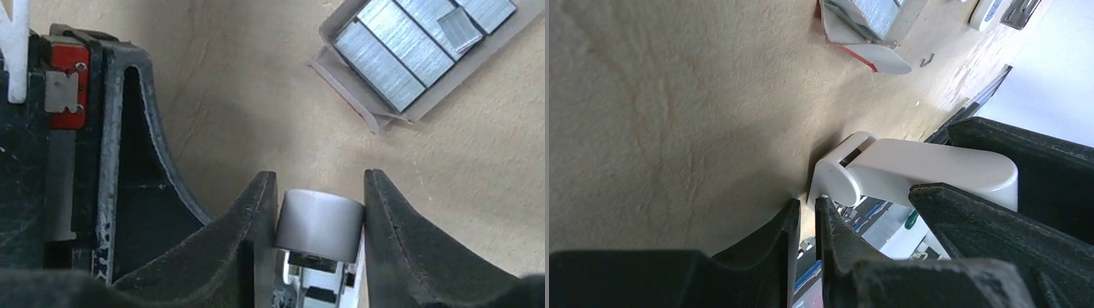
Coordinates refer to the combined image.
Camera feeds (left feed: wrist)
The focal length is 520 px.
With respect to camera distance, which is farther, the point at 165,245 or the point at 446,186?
the point at 446,186

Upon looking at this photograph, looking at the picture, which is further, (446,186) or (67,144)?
(446,186)

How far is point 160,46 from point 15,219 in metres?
0.100

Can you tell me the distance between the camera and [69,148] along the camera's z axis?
0.426 feet

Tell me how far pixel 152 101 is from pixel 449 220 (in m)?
0.118

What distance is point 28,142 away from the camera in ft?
0.391

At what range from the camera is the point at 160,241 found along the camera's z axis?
0.526ft

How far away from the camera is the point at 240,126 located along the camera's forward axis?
20.4 cm

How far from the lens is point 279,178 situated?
0.207 metres

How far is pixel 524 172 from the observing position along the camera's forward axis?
18.0 cm

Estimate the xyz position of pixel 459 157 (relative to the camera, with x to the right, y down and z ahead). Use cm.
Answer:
(6.8, 0.1, 18.5)

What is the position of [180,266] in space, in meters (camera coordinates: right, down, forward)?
(-0.014, 0.017, 0.082)

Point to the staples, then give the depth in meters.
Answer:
(426,12), 0.167 meters

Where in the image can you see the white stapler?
(322,301)

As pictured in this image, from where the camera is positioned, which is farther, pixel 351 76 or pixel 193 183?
pixel 193 183

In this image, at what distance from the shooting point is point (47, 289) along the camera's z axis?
36mm

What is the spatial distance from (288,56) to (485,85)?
0.234 feet

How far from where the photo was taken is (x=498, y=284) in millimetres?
66
